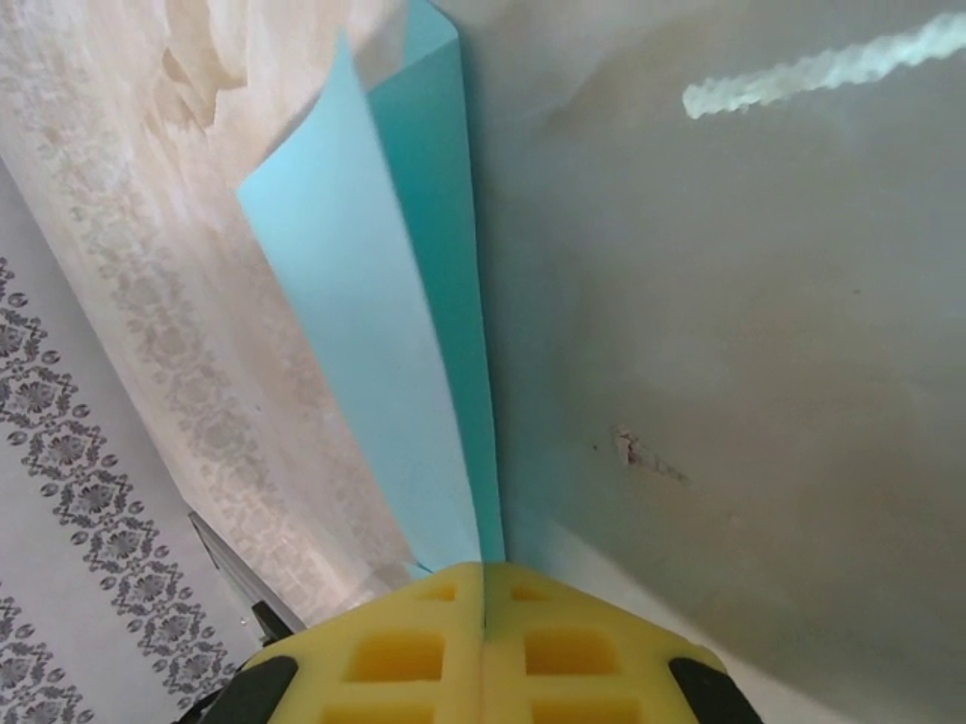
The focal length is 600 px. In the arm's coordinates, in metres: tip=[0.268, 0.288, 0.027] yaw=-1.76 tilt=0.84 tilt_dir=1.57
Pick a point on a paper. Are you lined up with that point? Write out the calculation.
Paper: pixel (359, 204)
Where the gripper would land, going straight down: (566, 529)
Gap right in the image ~ -0.049 m
Gap up in the image ~ 0.048 m
Image right, in the arm's axes = (cos(yaw), sin(yaw)) = (cos(-1.76), sin(-1.76)) = (-0.188, -0.982)
Image up, in the arm's axes = (-sin(yaw), cos(yaw)) = (0.982, -0.188)
Move = gap right * image right + gap up * image up = -0.049 * (-0.188, -0.982) + 0.048 * (0.982, -0.188) = (0.056, 0.039) m
New position = tip + move = (0.268, 0.288) + (0.056, 0.039) = (0.324, 0.327) m
Length of the move = sqrt(0.056**2 + 0.039**2) = 0.068 m
Lined up (within 0.02 m)? 0.068 >= 0.02, so no
